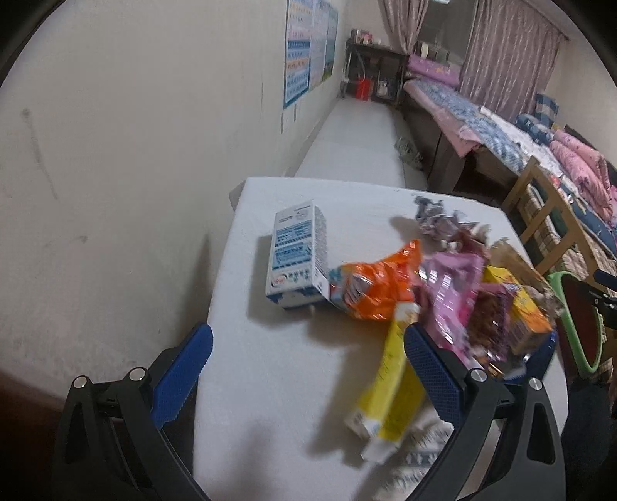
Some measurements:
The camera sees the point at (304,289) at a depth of 20.6 cm.
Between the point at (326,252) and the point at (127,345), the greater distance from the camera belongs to the point at (127,345).
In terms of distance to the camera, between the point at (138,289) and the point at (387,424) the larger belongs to the point at (138,289).
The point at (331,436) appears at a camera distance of 17.0 cm.
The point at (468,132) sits 70.2 cm from the camera.
